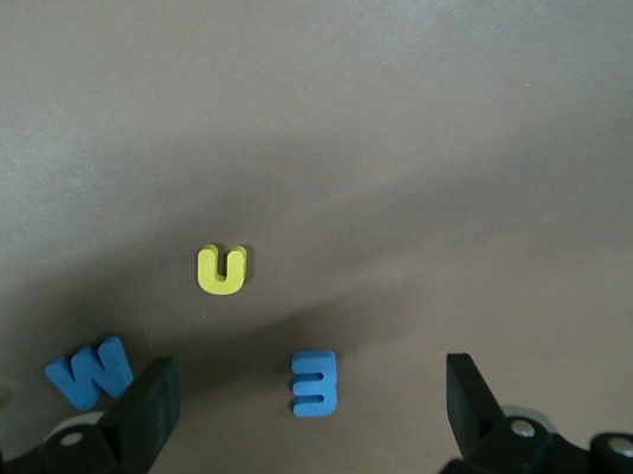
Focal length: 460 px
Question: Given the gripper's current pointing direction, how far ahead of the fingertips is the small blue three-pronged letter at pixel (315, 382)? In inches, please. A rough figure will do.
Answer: Approximately 3 in.

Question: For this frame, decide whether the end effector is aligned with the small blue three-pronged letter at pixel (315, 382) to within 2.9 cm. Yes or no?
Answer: No.

